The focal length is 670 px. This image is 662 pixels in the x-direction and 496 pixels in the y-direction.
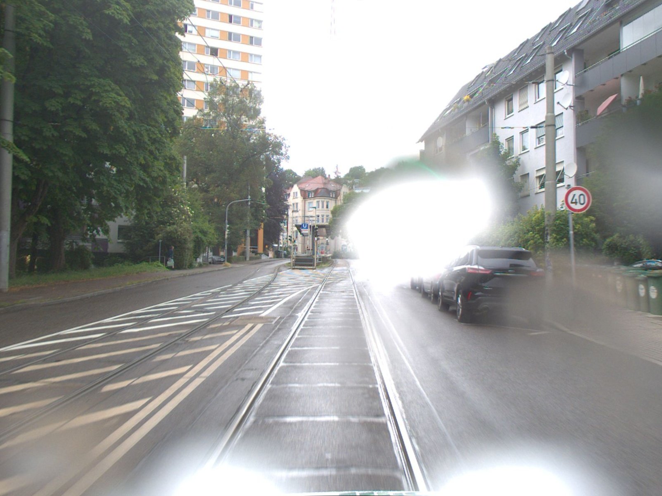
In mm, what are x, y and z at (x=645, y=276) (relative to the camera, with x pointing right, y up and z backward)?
(7976, -688, -16650)

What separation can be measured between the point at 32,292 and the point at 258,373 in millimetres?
17845

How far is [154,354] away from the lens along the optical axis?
1037 centimetres

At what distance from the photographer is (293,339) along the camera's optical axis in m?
11.8

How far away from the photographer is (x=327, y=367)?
887 centimetres

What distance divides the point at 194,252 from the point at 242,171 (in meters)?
22.1

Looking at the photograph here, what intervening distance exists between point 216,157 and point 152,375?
65.7 metres

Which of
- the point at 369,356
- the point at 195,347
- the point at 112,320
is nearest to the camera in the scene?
the point at 369,356

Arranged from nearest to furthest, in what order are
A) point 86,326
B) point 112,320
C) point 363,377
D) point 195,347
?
point 363,377
point 195,347
point 86,326
point 112,320

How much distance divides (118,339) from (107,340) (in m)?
0.24

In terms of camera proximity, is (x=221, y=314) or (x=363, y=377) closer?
(x=363, y=377)

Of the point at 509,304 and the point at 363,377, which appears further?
the point at 509,304

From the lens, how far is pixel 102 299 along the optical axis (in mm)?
22885

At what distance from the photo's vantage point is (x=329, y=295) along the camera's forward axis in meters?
23.1

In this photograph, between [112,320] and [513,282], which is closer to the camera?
[513,282]

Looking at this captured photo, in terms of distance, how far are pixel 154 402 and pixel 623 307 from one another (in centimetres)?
1440

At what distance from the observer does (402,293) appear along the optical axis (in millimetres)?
24598

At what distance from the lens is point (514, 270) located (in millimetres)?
14258

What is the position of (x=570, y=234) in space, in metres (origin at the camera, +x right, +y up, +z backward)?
(8.14, 0.45, -22.40)

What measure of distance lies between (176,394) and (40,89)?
20.5 metres

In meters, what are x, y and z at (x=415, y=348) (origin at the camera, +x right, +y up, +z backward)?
(1.36, -1.55, -10.77)

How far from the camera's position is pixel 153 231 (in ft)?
170

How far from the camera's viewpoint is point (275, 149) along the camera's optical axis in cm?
7377
